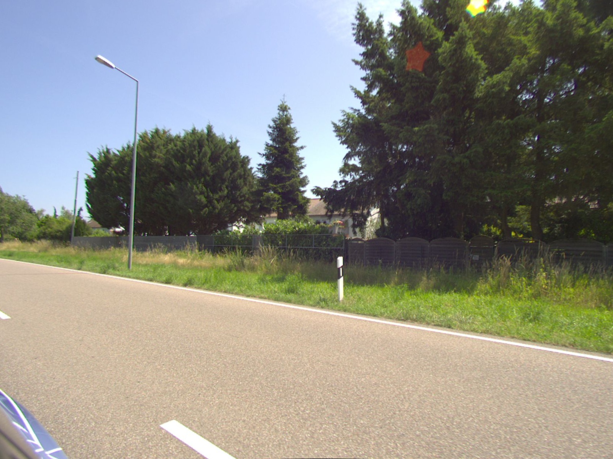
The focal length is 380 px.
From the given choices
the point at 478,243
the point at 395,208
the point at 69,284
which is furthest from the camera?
the point at 395,208

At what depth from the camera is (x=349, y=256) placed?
839 inches

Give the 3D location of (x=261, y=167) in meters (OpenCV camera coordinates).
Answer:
(-3.64, -4.92, 31.55)

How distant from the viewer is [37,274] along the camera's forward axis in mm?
17644

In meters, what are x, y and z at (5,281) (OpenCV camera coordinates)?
(-10.69, 1.80, 14.19)

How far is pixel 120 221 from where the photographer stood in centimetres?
3484

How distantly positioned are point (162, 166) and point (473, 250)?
23.9m

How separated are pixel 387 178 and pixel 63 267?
17247 mm

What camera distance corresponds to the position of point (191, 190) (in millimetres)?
29242

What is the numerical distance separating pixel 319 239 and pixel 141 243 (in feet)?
75.8

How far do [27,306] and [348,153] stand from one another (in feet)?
48.6

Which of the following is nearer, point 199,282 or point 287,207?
point 199,282

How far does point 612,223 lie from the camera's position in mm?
13127

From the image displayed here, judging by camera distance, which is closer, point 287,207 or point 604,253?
point 604,253

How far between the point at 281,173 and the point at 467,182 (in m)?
19.1

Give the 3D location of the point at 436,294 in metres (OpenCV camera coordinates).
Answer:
(3.51, 1.70, 10.15)

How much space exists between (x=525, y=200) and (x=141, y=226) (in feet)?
116

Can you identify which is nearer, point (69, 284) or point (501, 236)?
point (69, 284)

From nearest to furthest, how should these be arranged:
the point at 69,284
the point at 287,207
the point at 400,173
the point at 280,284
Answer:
the point at 280,284 → the point at 69,284 → the point at 400,173 → the point at 287,207

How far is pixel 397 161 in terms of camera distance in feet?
63.1

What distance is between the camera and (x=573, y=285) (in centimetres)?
833

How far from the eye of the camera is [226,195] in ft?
102

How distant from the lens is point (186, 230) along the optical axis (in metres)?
31.5
